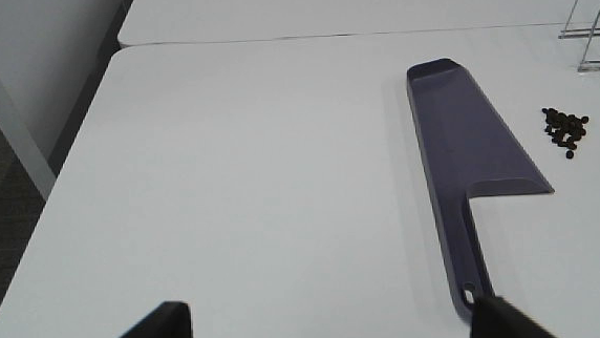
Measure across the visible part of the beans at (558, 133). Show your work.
True size ≈ 3.5 cm
Endpoints: (545, 130), (581, 138)
Size in pixels = √((581 - 545)² + (138 - 130)²) = 37 px
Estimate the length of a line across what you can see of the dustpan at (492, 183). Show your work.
True size ≈ 11.0 cm
Endpoints: (429, 198), (540, 173)
Size in pixels = √((540 - 429)² + (198 - 173)²) = 114 px
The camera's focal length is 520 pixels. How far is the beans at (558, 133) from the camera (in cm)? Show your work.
Distance = focal length × true size / size in pixels = 520 × 3.5 / 37 = 49.2 cm
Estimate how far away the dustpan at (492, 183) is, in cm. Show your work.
Distance = focal length × true size / size in pixels = 520 × 11.0 / 114 = 50.2 cm
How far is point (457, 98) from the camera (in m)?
0.569
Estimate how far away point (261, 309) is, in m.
0.409
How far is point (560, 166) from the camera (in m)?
0.498
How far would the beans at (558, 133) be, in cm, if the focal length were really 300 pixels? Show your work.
Distance = focal length × true size / size in pixels = 300 × 3.5 / 37 = 28.4 cm
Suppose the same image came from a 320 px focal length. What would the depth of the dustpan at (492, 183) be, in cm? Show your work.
Distance = focal length × true size / size in pixels = 320 × 11.0 / 114 = 30.9 cm
